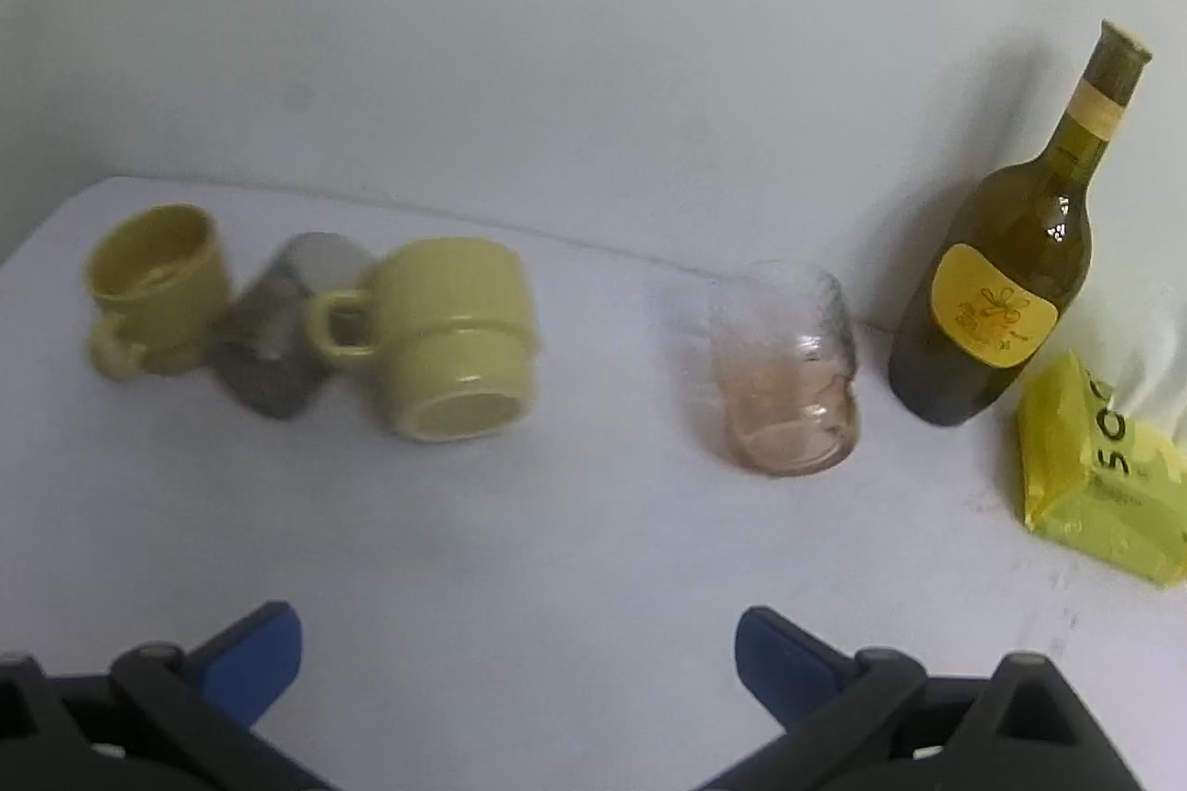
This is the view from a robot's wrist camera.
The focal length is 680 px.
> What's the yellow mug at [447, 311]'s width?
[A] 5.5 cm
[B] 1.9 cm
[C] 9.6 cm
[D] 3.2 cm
[C]
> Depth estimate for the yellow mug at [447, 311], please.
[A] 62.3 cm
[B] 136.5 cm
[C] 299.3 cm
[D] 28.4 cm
[D]
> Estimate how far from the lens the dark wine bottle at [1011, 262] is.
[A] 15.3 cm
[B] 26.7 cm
[B]
